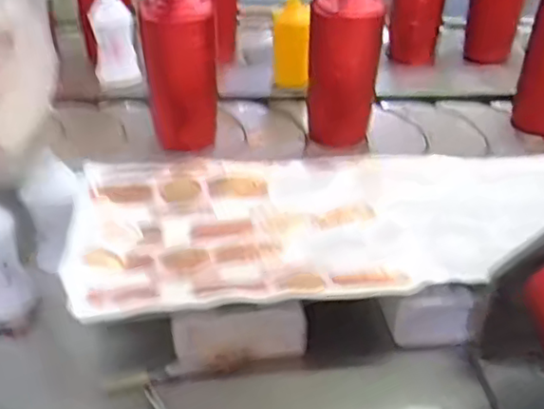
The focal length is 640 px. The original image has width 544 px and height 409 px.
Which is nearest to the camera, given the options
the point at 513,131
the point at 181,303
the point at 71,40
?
the point at 181,303

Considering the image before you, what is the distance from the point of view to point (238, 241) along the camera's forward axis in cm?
58.4

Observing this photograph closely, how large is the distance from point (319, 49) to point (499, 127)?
10.04 inches

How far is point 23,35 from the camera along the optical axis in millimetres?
520

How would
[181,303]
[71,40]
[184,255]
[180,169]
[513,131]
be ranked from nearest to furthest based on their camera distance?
[181,303] < [184,255] < [180,169] < [513,131] < [71,40]

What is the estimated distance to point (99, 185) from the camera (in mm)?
633

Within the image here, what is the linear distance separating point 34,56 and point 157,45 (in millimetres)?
194

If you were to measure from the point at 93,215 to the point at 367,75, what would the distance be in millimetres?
353

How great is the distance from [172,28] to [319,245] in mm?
290

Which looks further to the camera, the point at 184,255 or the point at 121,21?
the point at 121,21

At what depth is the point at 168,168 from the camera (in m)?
0.660

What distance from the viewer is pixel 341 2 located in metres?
0.709

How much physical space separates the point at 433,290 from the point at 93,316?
27.8 cm

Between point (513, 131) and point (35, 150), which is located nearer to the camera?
point (35, 150)

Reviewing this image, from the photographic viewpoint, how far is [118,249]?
0.568 meters

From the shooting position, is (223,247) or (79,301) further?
(223,247)

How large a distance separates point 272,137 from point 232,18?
271 mm

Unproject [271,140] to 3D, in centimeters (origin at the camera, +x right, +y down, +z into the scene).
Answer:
(-0.1, -7.9, 81.8)

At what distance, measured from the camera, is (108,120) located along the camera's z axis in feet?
2.764

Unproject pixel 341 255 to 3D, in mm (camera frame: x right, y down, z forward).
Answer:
(62, 47, 573)

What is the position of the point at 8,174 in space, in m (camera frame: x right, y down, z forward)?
(-0.234, -0.025, 0.573)

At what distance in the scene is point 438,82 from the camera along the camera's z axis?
3.070 feet

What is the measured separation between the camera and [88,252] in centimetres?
55.6
